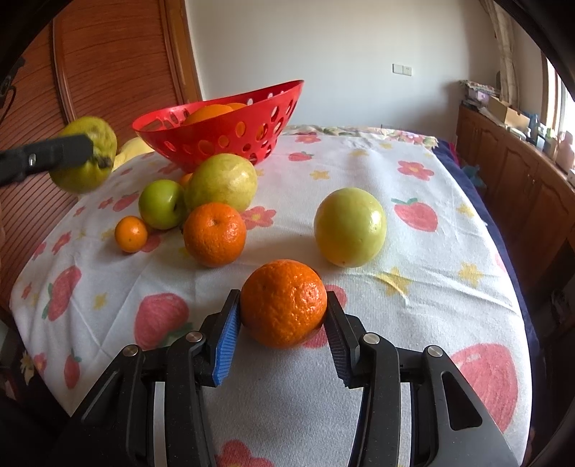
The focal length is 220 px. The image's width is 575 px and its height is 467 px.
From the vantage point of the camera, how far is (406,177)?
0.230 meters

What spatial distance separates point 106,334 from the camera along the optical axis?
0.116 metres

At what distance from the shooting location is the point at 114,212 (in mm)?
249

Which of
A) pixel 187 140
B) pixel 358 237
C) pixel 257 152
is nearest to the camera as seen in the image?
pixel 358 237

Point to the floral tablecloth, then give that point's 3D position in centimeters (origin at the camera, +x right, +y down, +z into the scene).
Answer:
[413,252], at (10.1, 1.1, 14.9)

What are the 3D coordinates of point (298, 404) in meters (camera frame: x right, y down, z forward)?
(0.008, 0.083, 0.087)

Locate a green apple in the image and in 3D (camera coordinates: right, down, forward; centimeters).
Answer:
(162, 203), at (-10.6, -3.0, 17.3)

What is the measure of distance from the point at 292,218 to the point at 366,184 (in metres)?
0.097

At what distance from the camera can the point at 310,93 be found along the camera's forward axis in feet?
5.436

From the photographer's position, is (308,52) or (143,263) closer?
(143,263)

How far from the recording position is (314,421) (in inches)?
3.11

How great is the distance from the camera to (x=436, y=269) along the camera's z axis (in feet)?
0.437

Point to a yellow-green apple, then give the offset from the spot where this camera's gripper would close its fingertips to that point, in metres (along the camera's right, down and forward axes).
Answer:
(350, 226), offset (0.037, -0.043, -0.008)

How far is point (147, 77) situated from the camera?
747mm

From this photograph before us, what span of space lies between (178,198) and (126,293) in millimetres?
96

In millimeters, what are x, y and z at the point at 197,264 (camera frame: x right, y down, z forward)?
(-66, 21, 163)

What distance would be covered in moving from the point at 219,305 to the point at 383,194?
0.184m

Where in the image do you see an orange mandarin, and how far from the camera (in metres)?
(284, 302), 0.092 metres

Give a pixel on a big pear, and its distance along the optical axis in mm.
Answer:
[223,185], 164 mm

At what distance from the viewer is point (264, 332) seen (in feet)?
0.300

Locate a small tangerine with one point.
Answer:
[131, 234]

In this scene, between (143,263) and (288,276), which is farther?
(143,263)

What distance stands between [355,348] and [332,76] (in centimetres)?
204.8
